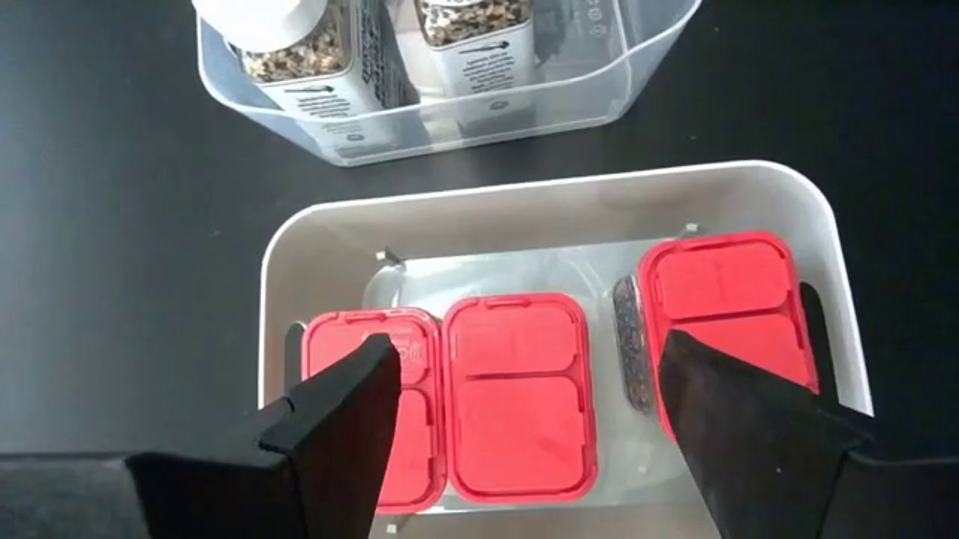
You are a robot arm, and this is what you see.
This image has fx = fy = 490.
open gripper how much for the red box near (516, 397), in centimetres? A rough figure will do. 5 centimetres
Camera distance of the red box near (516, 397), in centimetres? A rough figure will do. 15 centimetres
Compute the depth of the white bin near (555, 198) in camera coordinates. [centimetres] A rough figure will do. 18 centimetres
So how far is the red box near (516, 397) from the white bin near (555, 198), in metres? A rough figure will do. 0.07 metres
